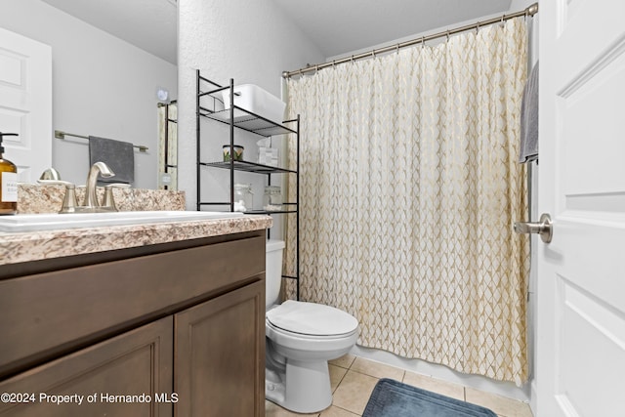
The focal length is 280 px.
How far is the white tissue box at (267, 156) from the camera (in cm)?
178.2
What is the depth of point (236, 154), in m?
1.533
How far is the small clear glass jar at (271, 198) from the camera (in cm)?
185.7
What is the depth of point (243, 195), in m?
1.647
